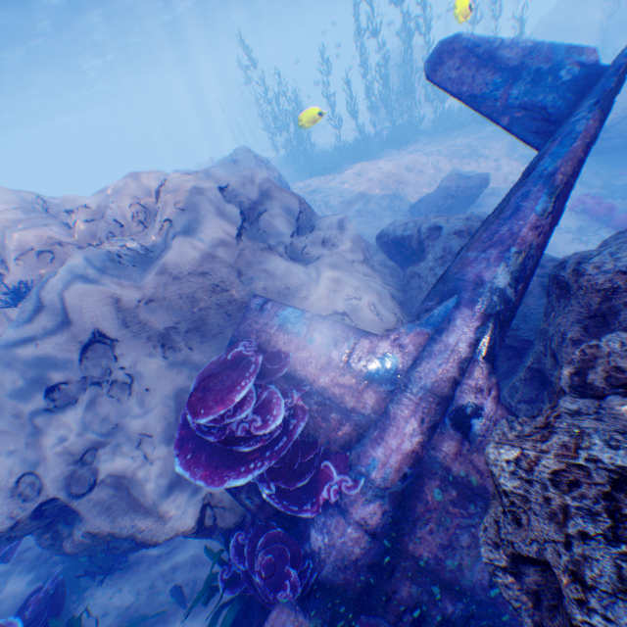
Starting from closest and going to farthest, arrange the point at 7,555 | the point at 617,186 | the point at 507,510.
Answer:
the point at 507,510, the point at 7,555, the point at 617,186

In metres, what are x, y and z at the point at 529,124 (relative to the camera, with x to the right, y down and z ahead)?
(3.18, -2.78, 4.62)

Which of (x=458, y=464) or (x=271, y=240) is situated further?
(x=271, y=240)

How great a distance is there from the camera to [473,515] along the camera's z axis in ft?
11.2

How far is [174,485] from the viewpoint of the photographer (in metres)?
4.45

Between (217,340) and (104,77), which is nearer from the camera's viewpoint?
(217,340)

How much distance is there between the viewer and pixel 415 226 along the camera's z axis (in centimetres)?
662

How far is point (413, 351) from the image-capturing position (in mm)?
3639

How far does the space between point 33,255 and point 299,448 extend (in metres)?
7.14

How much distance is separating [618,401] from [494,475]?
37.8 inches

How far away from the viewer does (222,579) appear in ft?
13.0

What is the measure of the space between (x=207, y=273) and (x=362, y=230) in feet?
26.5

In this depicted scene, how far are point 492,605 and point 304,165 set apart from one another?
857 inches

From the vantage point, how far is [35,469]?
4.42 m

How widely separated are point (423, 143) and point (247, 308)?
1829 cm

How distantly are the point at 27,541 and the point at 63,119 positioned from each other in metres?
62.1

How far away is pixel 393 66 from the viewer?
87.0 ft

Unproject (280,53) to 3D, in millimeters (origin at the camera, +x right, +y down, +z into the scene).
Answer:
(-7681, -60878, 73375)

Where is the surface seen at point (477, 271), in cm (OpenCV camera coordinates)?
(189, -48, 362)

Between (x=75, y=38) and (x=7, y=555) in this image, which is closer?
(x=7, y=555)

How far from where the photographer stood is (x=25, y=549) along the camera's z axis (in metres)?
5.68

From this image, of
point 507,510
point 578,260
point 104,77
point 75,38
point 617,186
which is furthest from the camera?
point 104,77

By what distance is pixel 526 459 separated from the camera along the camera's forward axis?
6.91 feet
